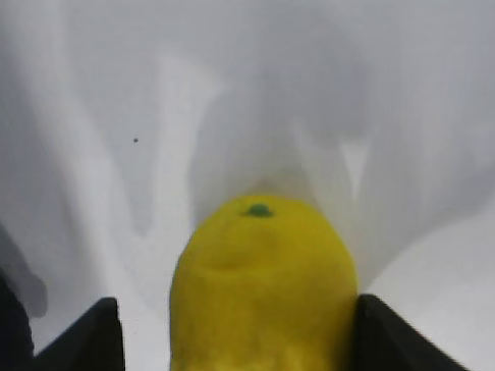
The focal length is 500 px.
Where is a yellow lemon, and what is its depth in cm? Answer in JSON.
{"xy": [264, 285], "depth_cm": 10.8}
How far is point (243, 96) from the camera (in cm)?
13.1
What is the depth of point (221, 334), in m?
0.109
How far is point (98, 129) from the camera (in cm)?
14.6
